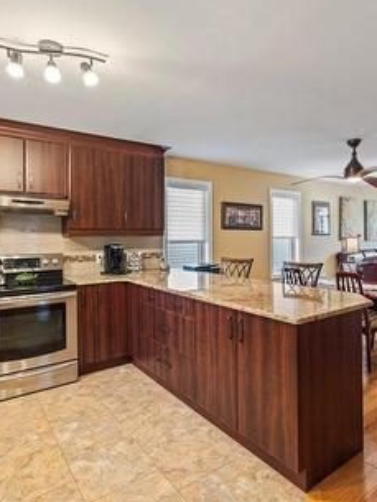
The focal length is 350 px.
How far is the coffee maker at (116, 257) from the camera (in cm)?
377.0
